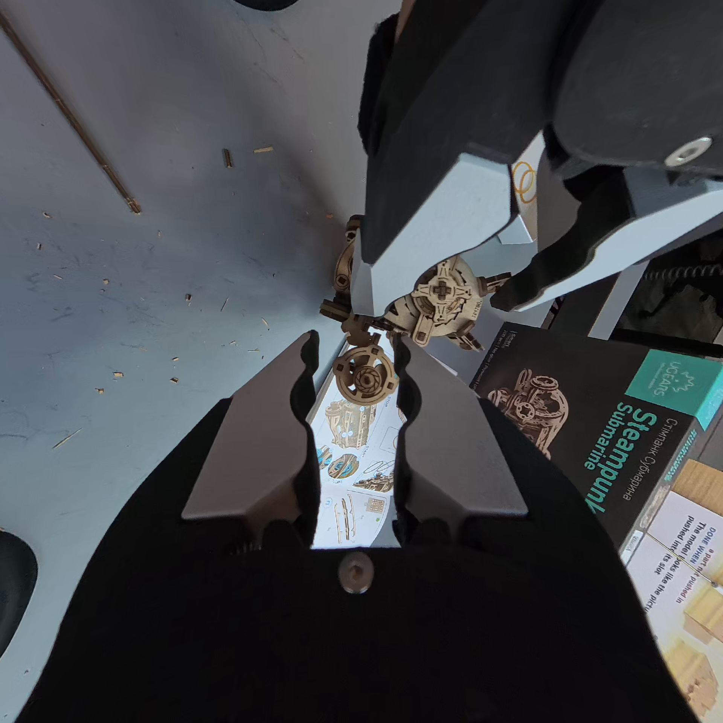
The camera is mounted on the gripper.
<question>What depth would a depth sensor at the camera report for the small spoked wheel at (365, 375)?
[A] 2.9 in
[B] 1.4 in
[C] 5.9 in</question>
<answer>[C]</answer>
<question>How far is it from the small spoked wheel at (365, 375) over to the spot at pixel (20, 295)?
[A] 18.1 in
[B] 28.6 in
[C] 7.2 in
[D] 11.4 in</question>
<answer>[C]</answer>
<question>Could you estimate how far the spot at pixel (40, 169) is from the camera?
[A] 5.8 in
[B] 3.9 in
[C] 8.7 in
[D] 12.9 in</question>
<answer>[A]</answer>
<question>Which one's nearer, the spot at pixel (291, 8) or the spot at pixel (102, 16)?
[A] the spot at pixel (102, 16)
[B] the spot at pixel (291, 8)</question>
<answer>[A]</answer>
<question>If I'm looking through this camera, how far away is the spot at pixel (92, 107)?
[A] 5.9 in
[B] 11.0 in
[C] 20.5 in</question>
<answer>[A]</answer>
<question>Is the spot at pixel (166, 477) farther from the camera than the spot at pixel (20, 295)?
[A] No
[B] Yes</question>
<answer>[A]</answer>
